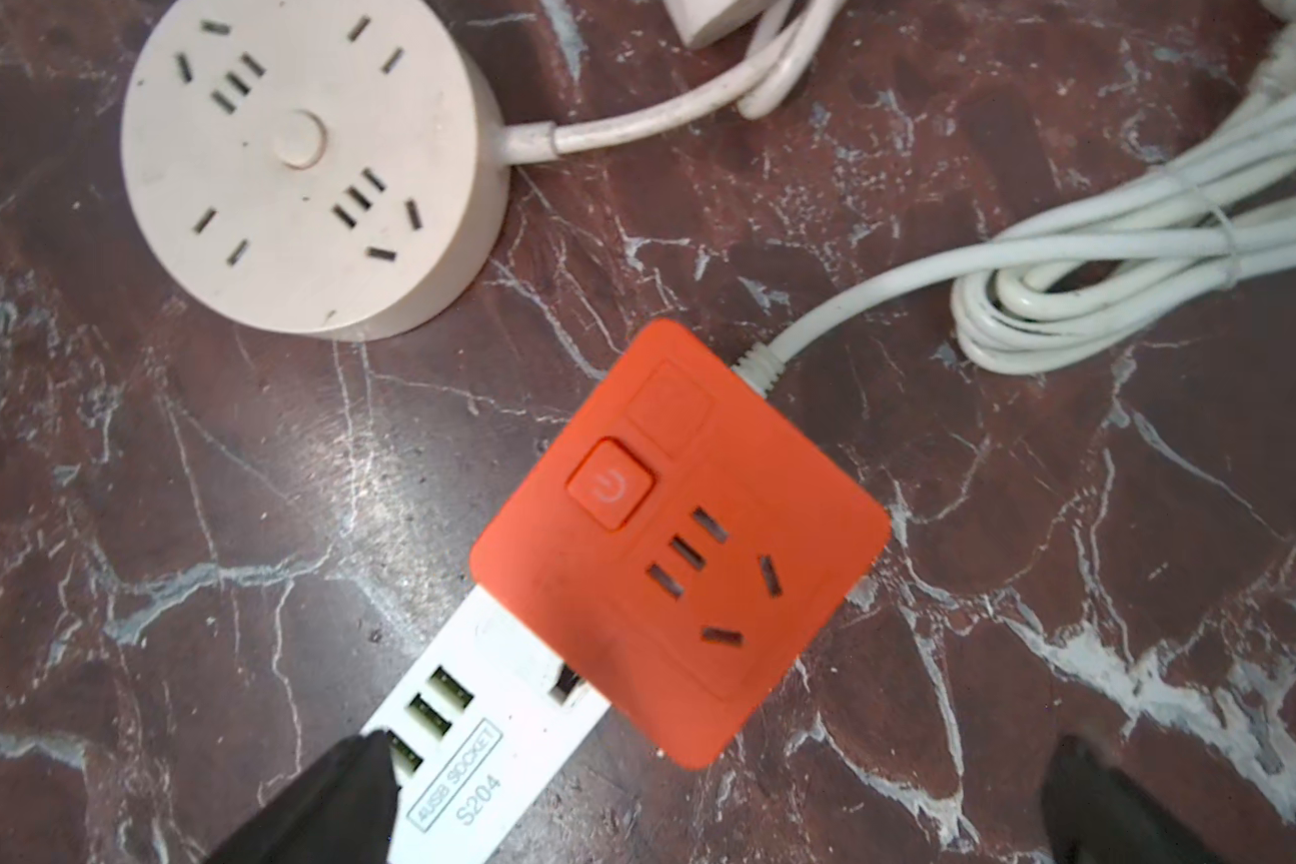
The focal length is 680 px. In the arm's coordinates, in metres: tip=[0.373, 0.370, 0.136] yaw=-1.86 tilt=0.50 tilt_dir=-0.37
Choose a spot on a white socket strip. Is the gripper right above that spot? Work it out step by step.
White socket strip: pixel (469, 753)
Spot straight below the gripper: (704, 683)
Offset right in the image ~ -0.064 m
Offset up in the image ~ -0.042 m
Image right, in the arm's axes = (cos(yaw), sin(yaw)) = (cos(-1.86), sin(-1.86)) = (-0.285, -0.958)
Image up, in the arm's axes = (-sin(yaw), cos(yaw)) = (0.958, -0.285)
Move = offset right * image right + offset up * image up = -0.064 * (-0.285, -0.958) + (-0.042) * (0.958, -0.285) = (-0.022, 0.073) m
Target = tip + move = (0.373, 0.370) + (-0.022, 0.073) = (0.351, 0.443) m
Distance to move = sqrt((-0.022)**2 + 0.073**2) = 0.076 m
Lined up (within 0.02 m)? 0.076 >= 0.02, so no
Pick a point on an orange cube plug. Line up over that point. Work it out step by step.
Orange cube plug: pixel (677, 543)
Spot straight below the gripper: (704, 683)
Offset right in the image ~ -0.005 m
Offset up in the image ~ 0.025 m
Image right, in the arm's axes = (cos(yaw), sin(yaw)) = (cos(-1.86), sin(-1.86)) = (-0.285, -0.958)
Image up, in the arm's axes = (-sin(yaw), cos(yaw)) = (0.958, -0.285)
Move = offset right * image right + offset up * image up = -0.005 * (-0.285, -0.958) + 0.025 * (0.958, -0.285) = (0.025, -0.002) m
Target = tip + move = (0.373, 0.370) + (0.025, -0.002) = (0.398, 0.368) m
Distance to move = sqrt(0.025**2 + (-0.002)**2) = 0.025 m
Lined up before moving (within 0.02 m)? 0.025 >= 0.02, so no
